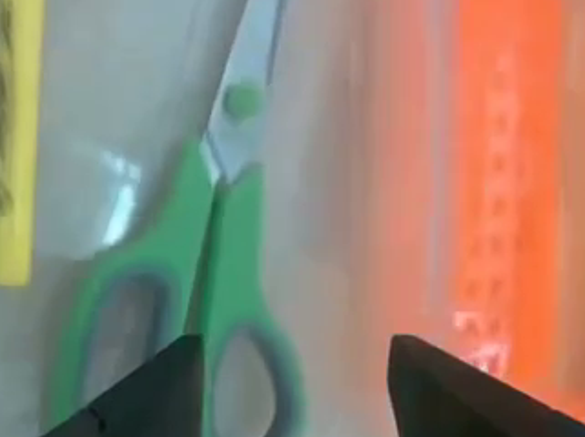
how far is the yellow pen located at (17, 99) in front of gripper along the direction its pointing
(A) 4.9 cm
(B) 10.3 cm
(C) 7.1 cm
(A)

